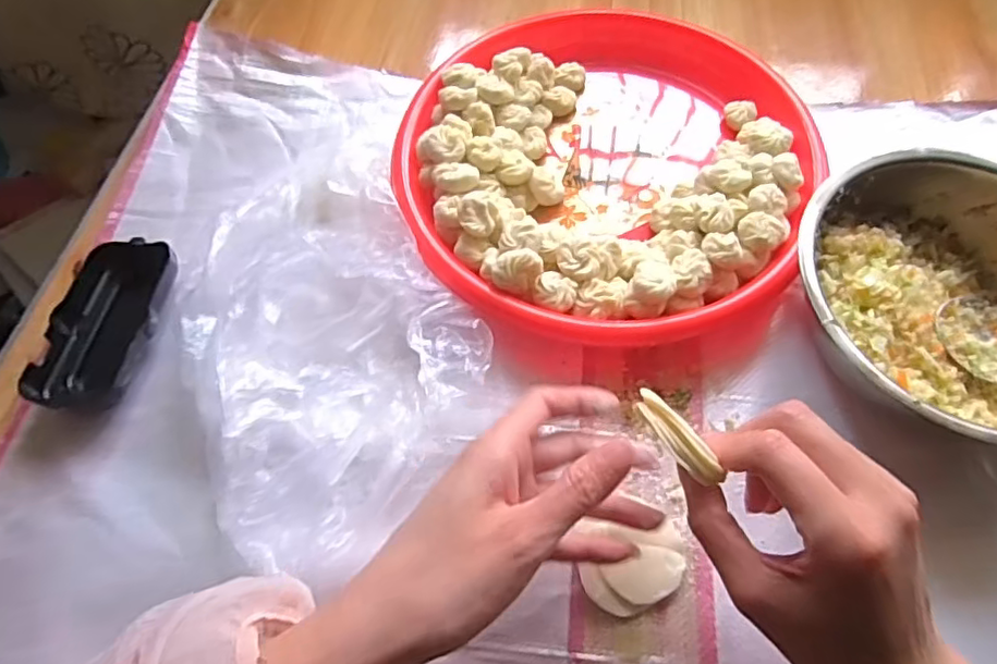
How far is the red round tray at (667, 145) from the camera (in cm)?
46.4
